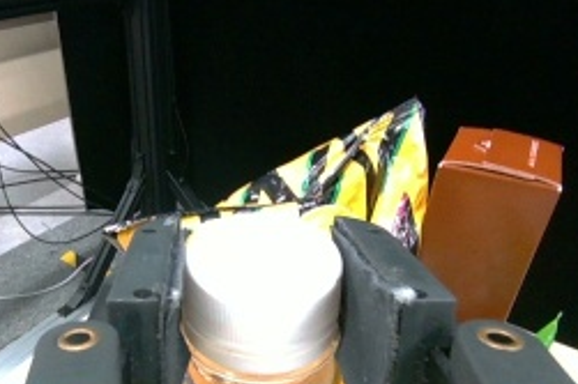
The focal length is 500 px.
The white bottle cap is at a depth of 7.7 centimetres.
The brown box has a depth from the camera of 22.1 centimetres.
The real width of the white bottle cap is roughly 2.5 centimetres.
